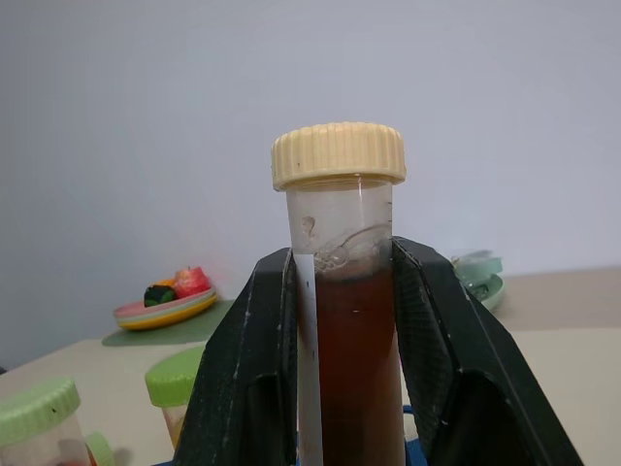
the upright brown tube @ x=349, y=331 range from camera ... 8.3 centimeters
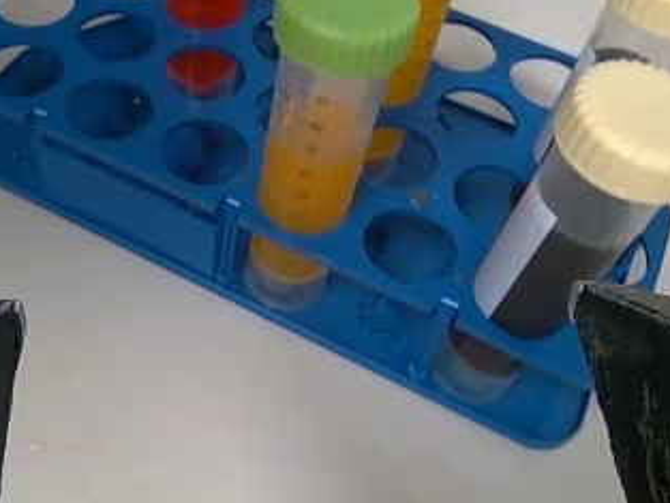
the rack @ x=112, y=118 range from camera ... 27.8 centimeters
